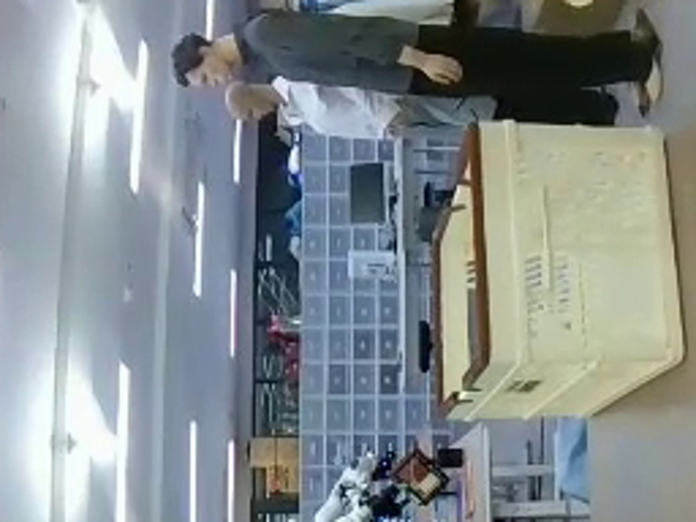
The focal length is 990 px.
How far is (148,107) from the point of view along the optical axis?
4.333 m

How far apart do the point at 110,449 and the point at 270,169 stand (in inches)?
79.23

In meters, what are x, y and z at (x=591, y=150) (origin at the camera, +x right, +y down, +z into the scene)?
(0.231, -0.109, 0.925)

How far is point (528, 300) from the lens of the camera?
2.894ft

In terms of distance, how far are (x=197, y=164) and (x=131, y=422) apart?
1.541 meters

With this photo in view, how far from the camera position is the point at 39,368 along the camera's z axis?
3225mm

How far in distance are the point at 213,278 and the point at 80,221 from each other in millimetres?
1355

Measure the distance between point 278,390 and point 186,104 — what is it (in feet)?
4.924

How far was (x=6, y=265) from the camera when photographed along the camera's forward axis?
3.049 meters

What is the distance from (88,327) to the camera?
364.4 cm

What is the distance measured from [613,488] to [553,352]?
0.315 metres

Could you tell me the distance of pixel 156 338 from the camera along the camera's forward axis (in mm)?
4306

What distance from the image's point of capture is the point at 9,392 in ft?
9.819

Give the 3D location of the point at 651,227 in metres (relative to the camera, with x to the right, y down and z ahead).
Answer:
(0.287, -0.037, 0.911)

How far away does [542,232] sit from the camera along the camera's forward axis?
897mm

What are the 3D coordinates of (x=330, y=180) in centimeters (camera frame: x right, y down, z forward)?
(-9.3, -41.7, 509.6)

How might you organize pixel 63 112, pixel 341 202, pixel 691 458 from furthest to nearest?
pixel 341 202, pixel 63 112, pixel 691 458

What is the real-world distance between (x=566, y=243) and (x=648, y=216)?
9.0cm

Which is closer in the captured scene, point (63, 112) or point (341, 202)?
point (63, 112)

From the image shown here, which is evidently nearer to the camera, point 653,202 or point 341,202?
point 653,202

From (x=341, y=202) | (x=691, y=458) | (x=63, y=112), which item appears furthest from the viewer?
(x=341, y=202)

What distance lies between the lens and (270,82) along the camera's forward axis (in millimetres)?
2937

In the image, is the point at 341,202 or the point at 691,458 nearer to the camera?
the point at 691,458
